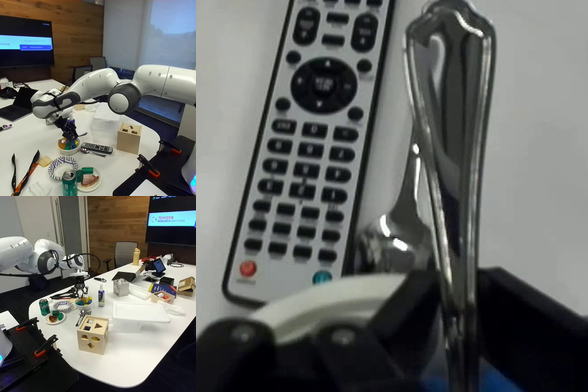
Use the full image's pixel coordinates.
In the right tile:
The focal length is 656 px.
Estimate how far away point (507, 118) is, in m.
0.308
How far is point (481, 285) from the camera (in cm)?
15.6
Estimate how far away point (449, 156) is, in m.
0.156
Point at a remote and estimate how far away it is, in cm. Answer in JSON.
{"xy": [318, 113], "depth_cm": 28.9}
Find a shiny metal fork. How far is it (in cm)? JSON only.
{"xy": [454, 85], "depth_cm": 15.3}
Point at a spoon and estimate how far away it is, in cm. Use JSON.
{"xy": [394, 242], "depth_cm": 26.8}
